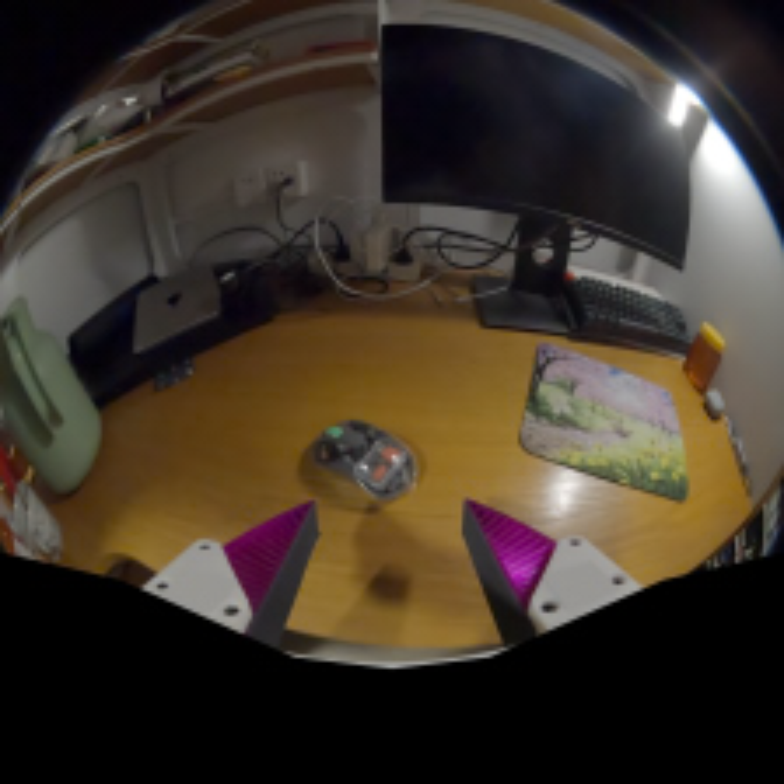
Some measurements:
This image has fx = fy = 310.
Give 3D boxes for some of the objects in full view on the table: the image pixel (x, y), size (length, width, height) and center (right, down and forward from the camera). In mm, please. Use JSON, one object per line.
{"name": "transparent computer mouse", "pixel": [376, 460], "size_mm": [93, 53, 28], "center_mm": [-22, 62, 270]}

